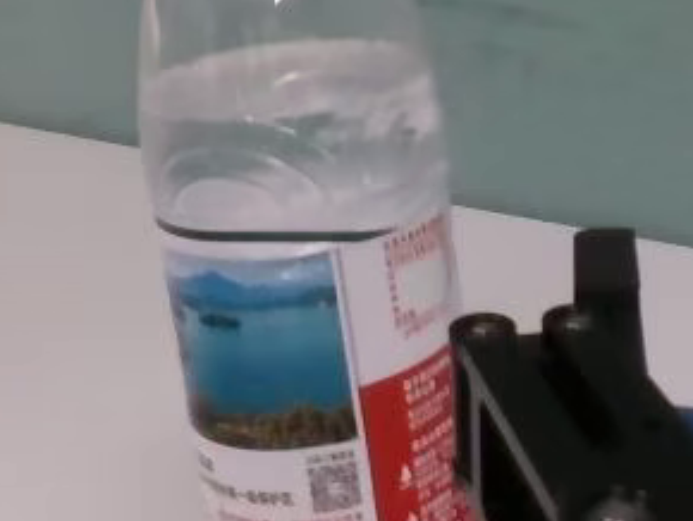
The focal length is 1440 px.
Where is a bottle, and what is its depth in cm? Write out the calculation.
Location: (290, 120)
Edges: (149, 191), (443, 153)
Size in the image = √((443 - 149)² + (191 - 153)²) = 296 px
True size ≈ 6.1 cm
Depth = focal length · true size / size in the image = 1440 · 6.1 / 296 = 29.7 cm
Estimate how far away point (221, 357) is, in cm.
29.6
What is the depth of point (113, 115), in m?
0.877
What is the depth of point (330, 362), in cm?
29.4
